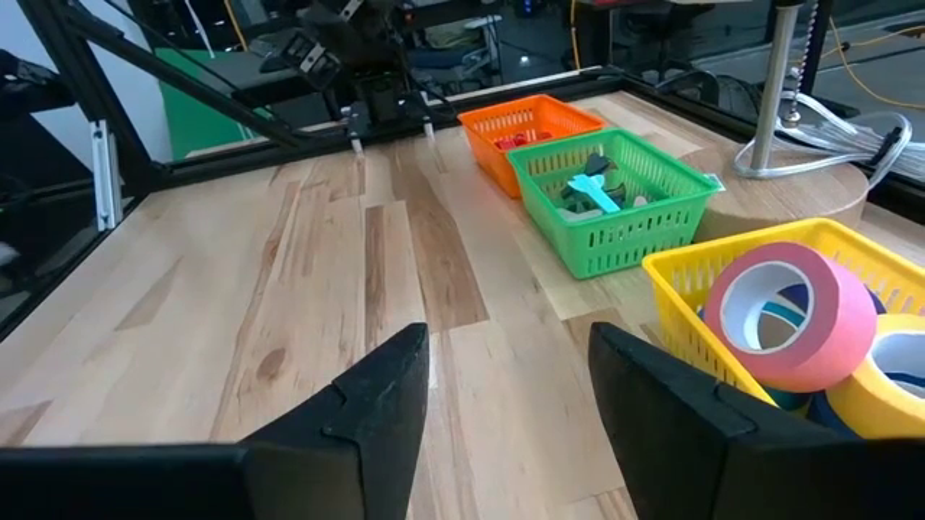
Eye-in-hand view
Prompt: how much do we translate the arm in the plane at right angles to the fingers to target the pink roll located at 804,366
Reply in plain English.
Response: Move 118 millimeters right and 46 millimeters down.

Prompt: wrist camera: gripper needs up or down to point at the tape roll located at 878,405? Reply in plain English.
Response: Down from the camera's view.

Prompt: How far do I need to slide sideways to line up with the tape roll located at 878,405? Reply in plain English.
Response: I'd say 143 millimeters right.

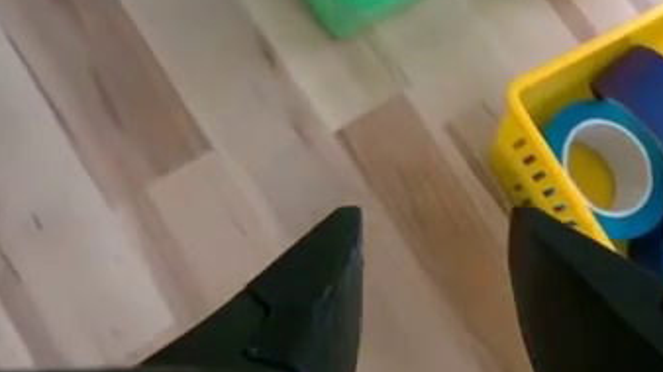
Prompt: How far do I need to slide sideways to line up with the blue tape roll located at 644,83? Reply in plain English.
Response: I'd say 91 millimeters right.

